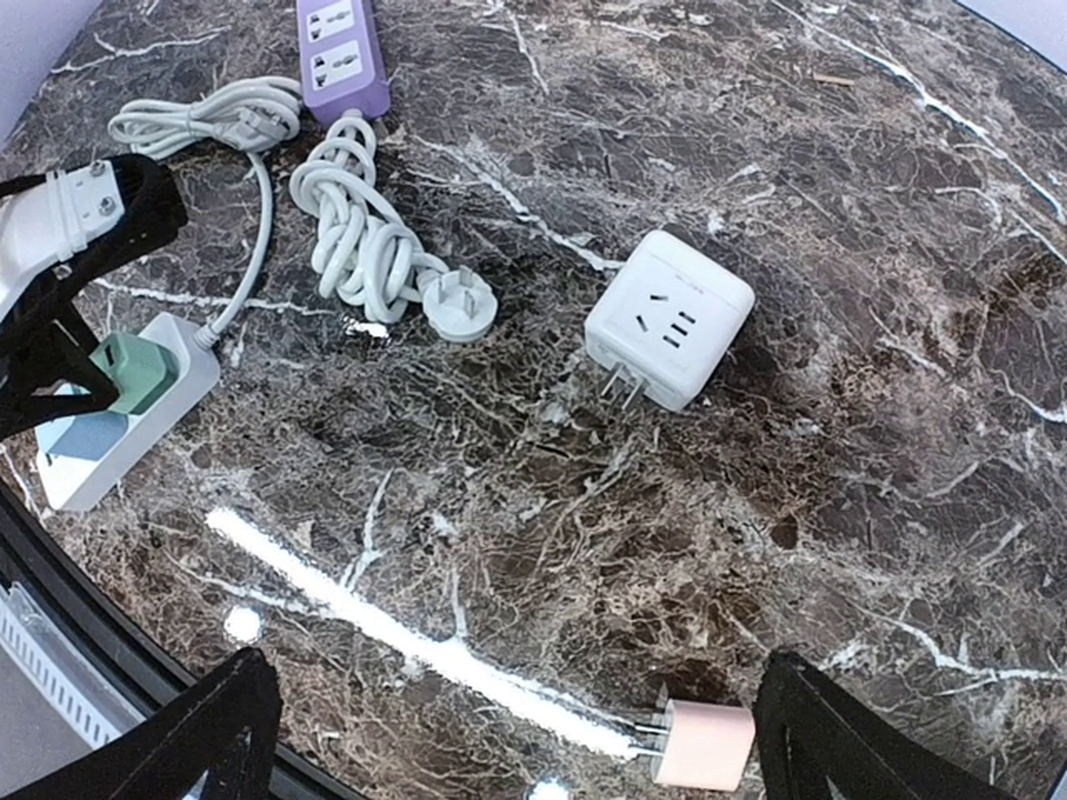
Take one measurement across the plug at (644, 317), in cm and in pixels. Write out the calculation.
Physical size ≈ 5.5 cm
Endpoints: (606, 292), (715, 365)
Size in pixels = sqrt((715 - 606)^2 + (365 - 292)^2) = 131 px
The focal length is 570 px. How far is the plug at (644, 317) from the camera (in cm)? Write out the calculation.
Distance = focal length * physical size / size in pixels = 570 * 5.5 / 131 = 23.9 cm
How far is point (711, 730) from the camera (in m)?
0.228
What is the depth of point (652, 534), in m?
0.272
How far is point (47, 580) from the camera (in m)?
0.314
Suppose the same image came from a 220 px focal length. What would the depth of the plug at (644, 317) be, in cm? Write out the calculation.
Distance = focal length * physical size / size in pixels = 220 * 5.5 / 131 = 9.2 cm
